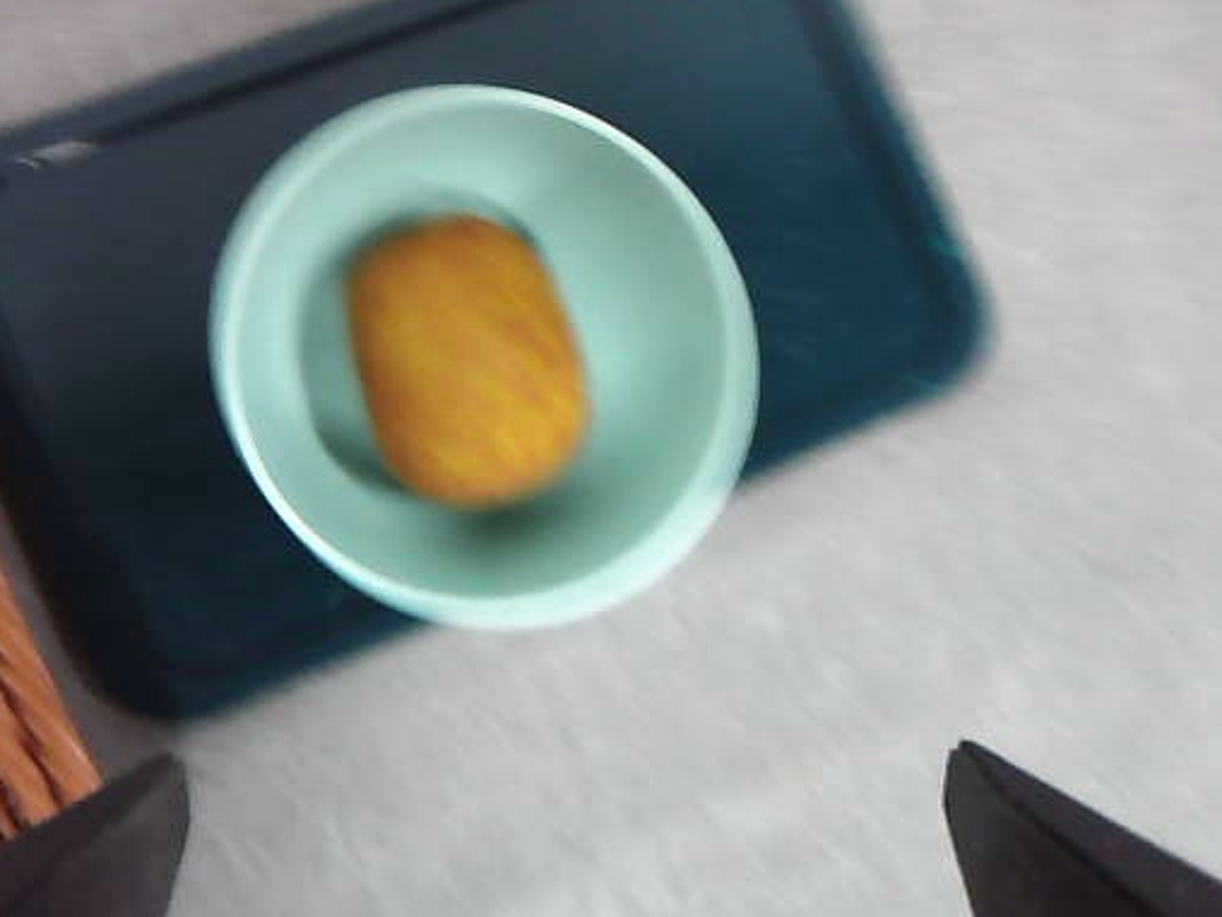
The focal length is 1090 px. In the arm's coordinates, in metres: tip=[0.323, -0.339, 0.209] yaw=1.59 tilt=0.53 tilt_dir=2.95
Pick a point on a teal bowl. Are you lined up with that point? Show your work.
Teal bowl: at (655, 335)
Spot straight below the gripper: (500, 725)
Offset right in the image ≈ 0.038 m
Offset up in the image ≈ 0.101 m
Image right, in the arm's axes = (cos(yaw), sin(yaw)) = (cos(1.59), sin(1.59)) = (-0.019, 1.000)
Image up, in the arm's axes = (-sin(yaw), cos(yaw)) = (-1.000, -0.019)
Move = offset right × image right + offset up × image up = 0.038 × (-0.019, 1.000) + 0.101 × (-1.000, -0.019) = (-0.102, 0.036) m
New position = tip + move = (0.323, -0.339) + (-0.102, 0.036) = (0.221, -0.303) m
Distance to move = √((-0.102)² + 0.036²) = 0.108 m
Lined up (within 0.02 m)? 0.108 ≥ 0.02, so no
